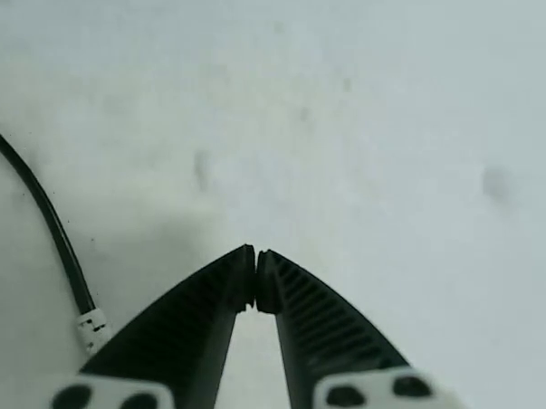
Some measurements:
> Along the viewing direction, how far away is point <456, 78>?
19.1 centimeters.
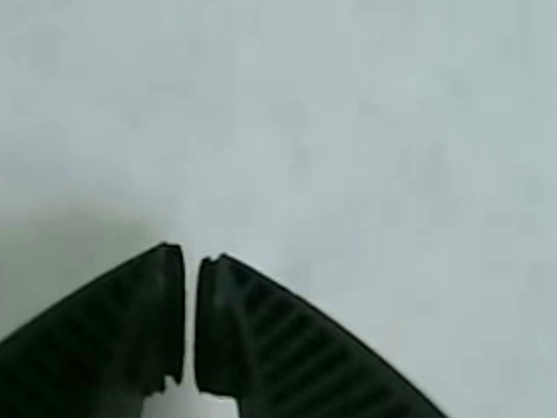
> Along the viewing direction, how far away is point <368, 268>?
14.3 centimeters.
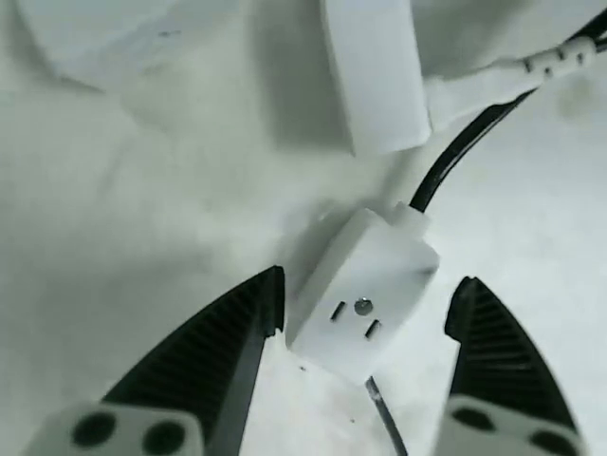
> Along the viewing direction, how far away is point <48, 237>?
15.7 centimeters.
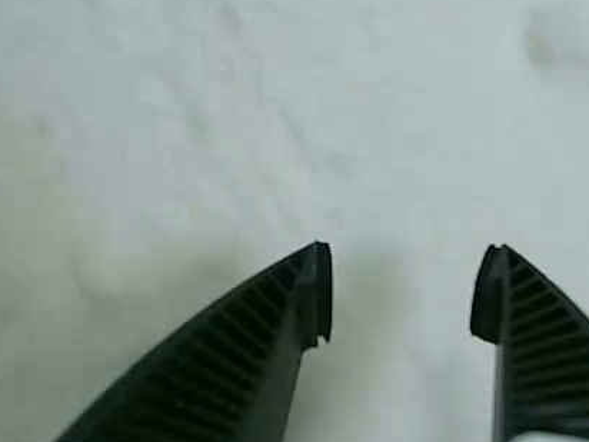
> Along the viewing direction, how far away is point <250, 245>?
16.2 centimeters.
